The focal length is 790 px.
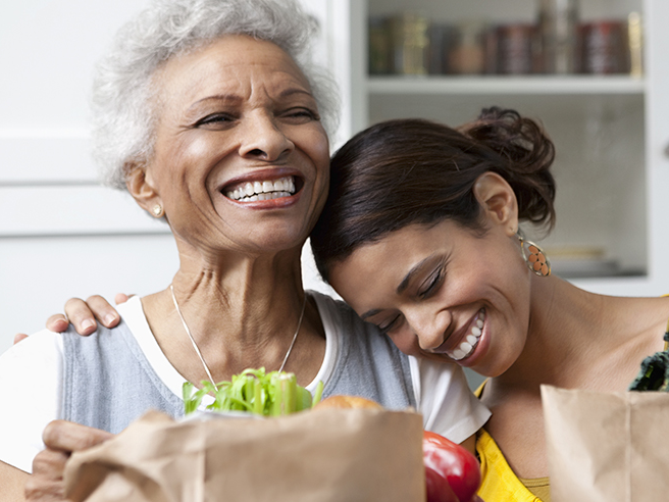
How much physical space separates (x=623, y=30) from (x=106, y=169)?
1.37 metres

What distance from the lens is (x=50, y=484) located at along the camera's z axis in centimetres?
60

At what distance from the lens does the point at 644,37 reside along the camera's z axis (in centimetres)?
188

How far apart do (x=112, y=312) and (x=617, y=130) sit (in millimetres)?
1388

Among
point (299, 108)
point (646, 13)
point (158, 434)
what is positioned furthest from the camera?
point (646, 13)

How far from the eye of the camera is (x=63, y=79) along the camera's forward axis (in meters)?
1.44

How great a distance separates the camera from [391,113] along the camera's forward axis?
189 cm

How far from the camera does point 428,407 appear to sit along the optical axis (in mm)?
1075

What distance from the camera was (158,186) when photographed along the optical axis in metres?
1.07

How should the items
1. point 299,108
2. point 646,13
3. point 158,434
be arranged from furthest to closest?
point 646,13
point 299,108
point 158,434

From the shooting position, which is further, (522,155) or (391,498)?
(522,155)

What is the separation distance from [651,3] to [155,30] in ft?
4.30

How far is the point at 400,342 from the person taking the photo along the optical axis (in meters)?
1.05

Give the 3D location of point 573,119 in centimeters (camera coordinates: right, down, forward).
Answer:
(62, -34, 201)

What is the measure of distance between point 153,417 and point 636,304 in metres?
0.91

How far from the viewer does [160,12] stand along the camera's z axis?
3.48 feet

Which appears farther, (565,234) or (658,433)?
(565,234)

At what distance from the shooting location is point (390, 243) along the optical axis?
101 centimetres

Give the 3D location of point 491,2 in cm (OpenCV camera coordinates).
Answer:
(41, -64, 203)

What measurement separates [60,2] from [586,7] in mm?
1302

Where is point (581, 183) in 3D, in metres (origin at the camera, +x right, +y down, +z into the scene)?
(0.64, -0.18, 2.01)

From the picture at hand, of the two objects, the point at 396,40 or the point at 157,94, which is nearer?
the point at 157,94

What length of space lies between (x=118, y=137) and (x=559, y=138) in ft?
4.18
